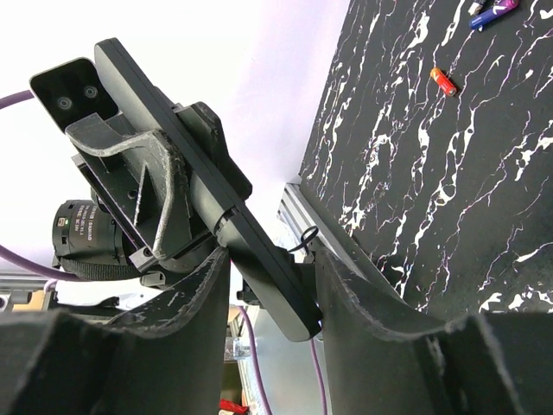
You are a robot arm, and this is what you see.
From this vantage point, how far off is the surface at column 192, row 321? 2.9 inches.
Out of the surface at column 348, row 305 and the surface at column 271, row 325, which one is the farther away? The surface at column 271, row 325.
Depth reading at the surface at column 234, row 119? 27.2 inches.
